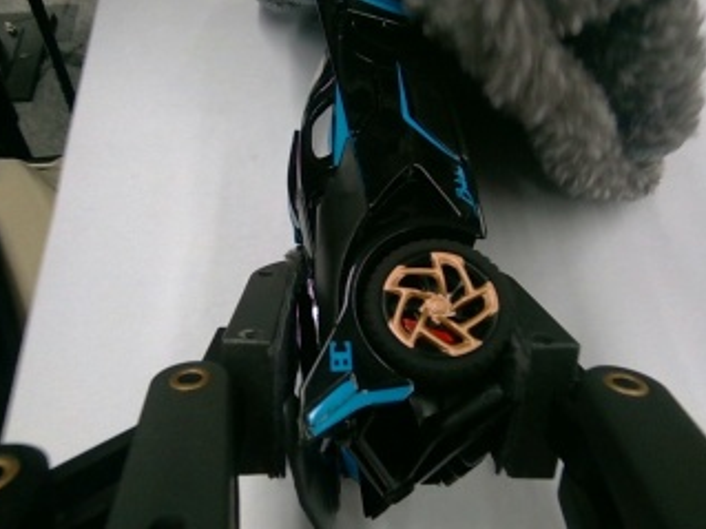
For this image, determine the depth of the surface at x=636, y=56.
approximately 0.119m
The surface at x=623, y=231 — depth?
approximately 0.160m
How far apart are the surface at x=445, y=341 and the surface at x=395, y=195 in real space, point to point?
approximately 0.026m
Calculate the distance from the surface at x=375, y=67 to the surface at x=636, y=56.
approximately 0.072m
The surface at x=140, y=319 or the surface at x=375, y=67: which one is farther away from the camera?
the surface at x=140, y=319
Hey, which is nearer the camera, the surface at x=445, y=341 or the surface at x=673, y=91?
the surface at x=445, y=341
